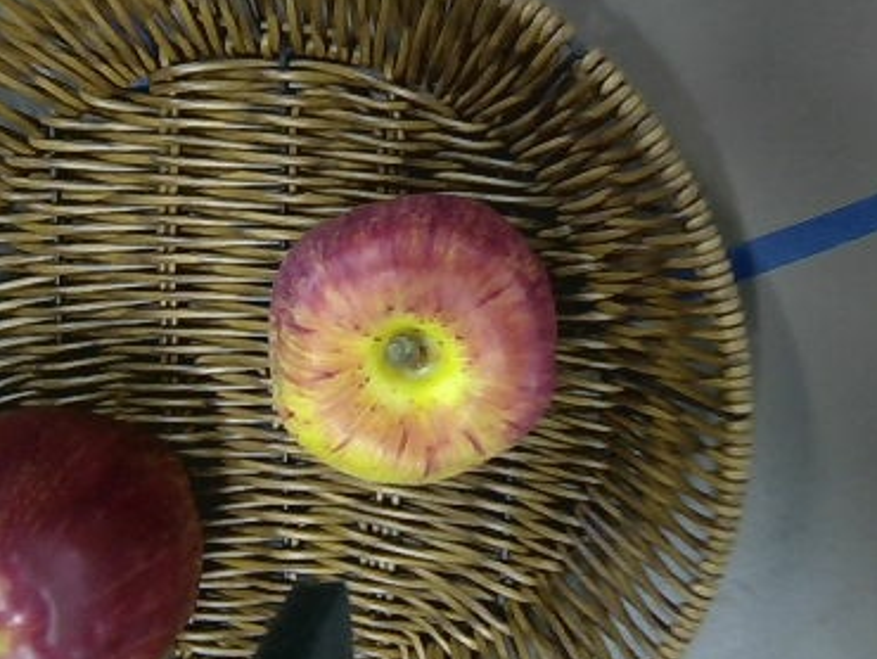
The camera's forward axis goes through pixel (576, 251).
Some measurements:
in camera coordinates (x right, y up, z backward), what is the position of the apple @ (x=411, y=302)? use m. (-0.036, -0.011, -0.236)
